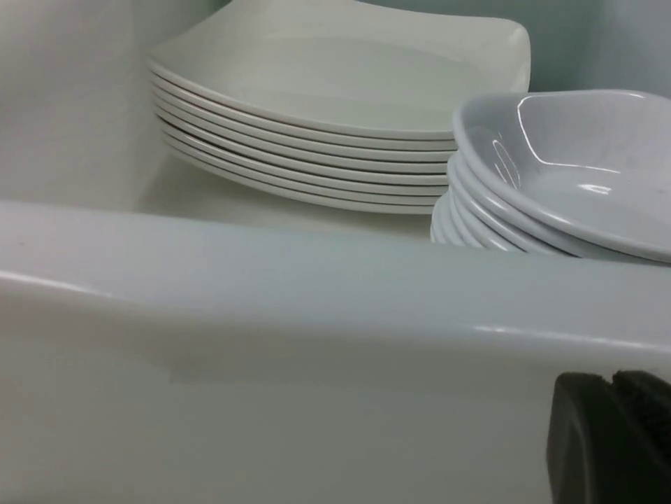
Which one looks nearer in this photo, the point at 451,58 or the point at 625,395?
the point at 625,395

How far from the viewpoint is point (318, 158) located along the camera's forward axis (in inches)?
14.44

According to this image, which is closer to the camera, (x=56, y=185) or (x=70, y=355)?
(x=70, y=355)

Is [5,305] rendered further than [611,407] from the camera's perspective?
Yes

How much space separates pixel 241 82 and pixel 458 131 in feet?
0.711

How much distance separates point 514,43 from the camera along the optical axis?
0.488 m

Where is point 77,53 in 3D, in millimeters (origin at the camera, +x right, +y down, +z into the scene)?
(-132, -102, 333)

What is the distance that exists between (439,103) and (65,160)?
0.235 meters

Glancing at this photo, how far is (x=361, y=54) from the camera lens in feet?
1.577

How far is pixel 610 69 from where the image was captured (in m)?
0.533

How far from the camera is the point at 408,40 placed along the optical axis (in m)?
0.509

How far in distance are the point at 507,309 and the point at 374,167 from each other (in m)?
0.253

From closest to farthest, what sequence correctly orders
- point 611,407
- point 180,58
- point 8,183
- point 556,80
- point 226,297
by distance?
point 611,407
point 226,297
point 8,183
point 180,58
point 556,80

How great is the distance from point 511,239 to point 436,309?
103 millimetres

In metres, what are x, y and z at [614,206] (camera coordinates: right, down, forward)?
(0.115, -0.019, 0.258)

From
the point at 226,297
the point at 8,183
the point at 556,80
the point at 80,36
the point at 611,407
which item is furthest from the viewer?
the point at 556,80

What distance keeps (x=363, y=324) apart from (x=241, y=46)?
386mm

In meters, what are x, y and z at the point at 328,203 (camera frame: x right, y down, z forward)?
(-0.004, -0.029, 0.382)

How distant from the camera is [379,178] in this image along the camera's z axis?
1.198 ft

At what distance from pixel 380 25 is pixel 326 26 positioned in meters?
0.045

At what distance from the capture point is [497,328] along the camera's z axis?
115 millimetres

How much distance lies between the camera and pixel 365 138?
357 mm

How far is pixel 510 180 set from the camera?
0.258m
